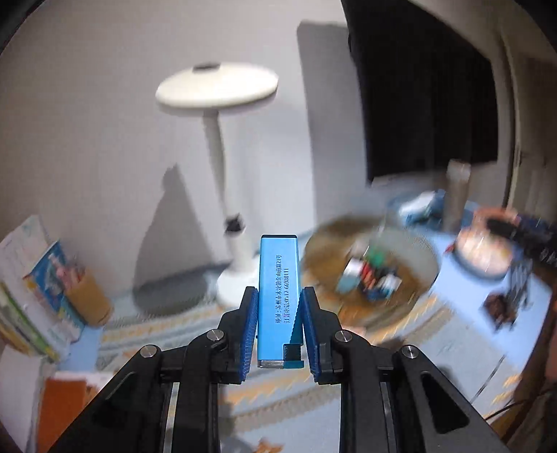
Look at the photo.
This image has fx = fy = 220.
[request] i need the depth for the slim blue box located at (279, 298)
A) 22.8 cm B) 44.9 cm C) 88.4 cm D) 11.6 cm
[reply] D
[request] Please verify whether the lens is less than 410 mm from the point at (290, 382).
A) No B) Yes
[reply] B
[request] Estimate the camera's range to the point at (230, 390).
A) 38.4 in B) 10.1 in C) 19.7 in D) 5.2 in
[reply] B
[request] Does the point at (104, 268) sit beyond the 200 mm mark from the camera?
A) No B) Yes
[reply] B
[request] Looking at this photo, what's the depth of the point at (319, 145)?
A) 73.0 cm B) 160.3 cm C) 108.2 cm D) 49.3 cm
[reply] D
